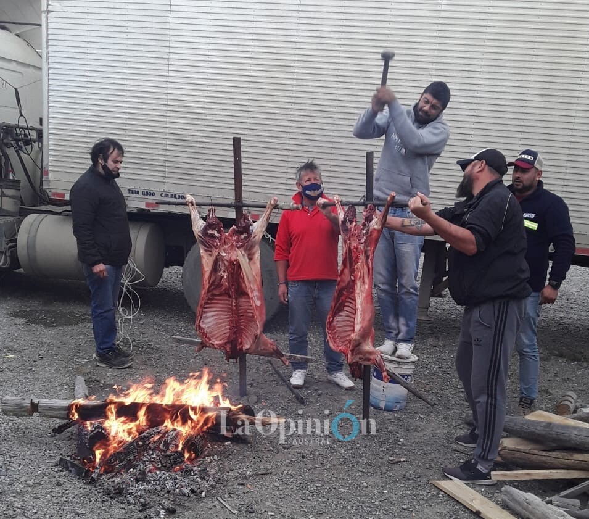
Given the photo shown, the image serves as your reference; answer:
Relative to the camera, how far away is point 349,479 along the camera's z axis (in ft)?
12.2

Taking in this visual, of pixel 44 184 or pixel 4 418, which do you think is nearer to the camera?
pixel 4 418

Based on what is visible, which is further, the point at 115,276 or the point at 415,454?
the point at 115,276

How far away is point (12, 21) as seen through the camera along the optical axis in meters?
8.80

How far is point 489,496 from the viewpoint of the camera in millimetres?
3588

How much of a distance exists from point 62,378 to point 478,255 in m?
3.86

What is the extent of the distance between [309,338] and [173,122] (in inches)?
123

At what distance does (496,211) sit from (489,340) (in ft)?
2.69

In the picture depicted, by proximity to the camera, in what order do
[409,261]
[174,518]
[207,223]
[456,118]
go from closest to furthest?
[174,518] < [207,223] < [409,261] < [456,118]

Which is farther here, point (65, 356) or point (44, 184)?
point (44, 184)

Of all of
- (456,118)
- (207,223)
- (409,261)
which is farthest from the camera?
(456,118)

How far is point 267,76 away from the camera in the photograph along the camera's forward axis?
6.66 m

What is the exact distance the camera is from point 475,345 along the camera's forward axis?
3.69 meters

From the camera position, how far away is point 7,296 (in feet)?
27.1

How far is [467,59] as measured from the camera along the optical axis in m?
6.25

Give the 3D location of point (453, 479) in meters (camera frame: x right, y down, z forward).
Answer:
(1.04, 1.44, 3.74)

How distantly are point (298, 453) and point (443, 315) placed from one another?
198 inches

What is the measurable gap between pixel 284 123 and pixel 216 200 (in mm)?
1245

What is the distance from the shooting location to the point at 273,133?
22.2 feet

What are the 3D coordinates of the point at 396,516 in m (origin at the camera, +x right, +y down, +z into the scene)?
(0.60, 1.52, 3.36)

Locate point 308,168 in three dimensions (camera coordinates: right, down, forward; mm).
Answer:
(119, -765, 4777)

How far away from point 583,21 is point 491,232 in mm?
3905

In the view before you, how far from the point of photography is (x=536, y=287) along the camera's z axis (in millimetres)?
4676
